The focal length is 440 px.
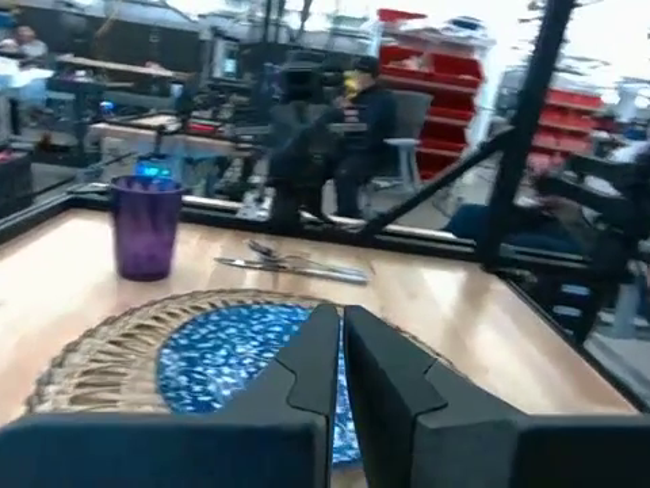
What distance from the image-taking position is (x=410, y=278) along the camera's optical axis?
690 mm

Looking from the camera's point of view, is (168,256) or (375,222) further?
(375,222)

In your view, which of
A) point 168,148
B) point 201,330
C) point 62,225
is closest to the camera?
point 201,330

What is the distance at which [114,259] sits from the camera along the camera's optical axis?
0.541 meters

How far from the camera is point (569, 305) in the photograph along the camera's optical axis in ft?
2.770

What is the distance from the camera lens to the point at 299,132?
21.61 inches

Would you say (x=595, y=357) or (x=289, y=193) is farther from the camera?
(x=289, y=193)

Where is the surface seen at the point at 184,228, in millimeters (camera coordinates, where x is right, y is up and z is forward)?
(-239, 27, 736)

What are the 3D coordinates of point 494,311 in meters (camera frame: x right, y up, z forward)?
(0.235, -0.093, 0.619)

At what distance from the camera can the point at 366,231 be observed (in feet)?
2.609

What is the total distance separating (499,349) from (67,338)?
18.03 inches

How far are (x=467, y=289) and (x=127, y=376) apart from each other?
0.506 meters

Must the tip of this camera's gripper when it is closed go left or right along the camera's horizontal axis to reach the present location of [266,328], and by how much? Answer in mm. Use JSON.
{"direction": "left", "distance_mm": 62}

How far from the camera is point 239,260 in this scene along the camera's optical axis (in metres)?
0.638

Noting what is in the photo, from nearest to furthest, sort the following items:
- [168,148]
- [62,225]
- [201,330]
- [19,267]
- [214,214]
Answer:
1. [201,330]
2. [19,267]
3. [62,225]
4. [214,214]
5. [168,148]

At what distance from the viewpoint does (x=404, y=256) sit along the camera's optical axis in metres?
0.782

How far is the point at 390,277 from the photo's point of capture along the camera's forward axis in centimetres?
68.3

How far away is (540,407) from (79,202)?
0.745 m

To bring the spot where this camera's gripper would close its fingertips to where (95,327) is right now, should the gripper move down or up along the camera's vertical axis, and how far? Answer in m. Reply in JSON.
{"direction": "down", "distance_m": 0.059}

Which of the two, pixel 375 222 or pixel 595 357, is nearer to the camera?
pixel 595 357

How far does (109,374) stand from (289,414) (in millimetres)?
355

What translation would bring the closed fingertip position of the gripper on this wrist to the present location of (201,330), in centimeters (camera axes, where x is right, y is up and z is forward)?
(-11.9, -5.9, 28.8)

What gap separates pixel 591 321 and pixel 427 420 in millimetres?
945

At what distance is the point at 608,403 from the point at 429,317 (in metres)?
0.202

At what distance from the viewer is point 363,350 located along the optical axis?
0.085 meters

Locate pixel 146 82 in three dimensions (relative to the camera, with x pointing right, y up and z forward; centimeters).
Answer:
(-151.7, 137.8, 365.5)

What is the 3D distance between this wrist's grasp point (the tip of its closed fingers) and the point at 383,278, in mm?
569
